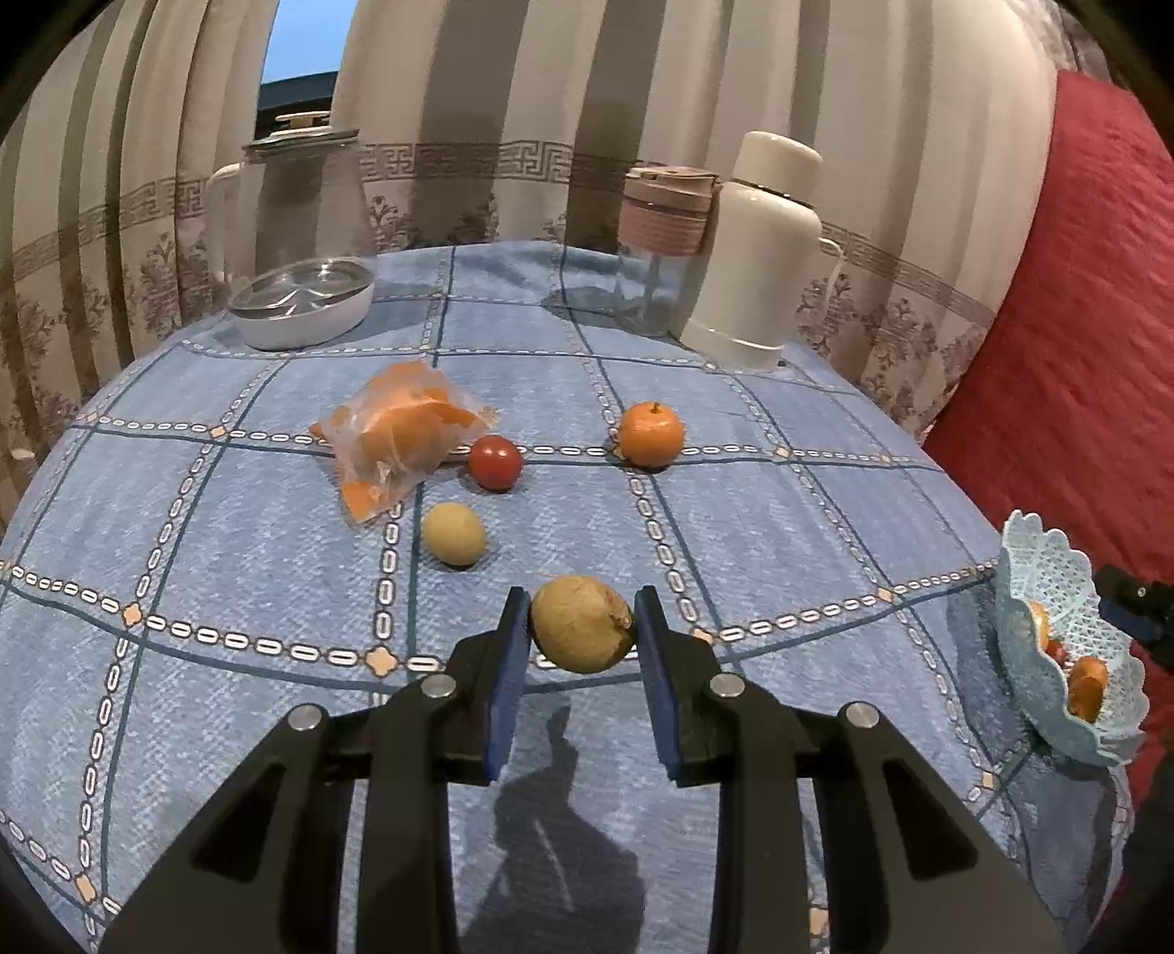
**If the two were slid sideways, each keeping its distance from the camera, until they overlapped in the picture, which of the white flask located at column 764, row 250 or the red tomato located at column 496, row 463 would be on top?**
the red tomato

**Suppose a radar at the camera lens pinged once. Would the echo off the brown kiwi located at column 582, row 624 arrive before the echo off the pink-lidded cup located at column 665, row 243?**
yes

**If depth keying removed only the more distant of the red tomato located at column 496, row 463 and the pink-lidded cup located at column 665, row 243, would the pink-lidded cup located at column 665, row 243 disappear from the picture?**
yes

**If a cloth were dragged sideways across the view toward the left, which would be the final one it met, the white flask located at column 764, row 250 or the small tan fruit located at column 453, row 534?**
the small tan fruit

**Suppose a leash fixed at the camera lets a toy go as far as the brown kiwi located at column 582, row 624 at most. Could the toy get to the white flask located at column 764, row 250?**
no

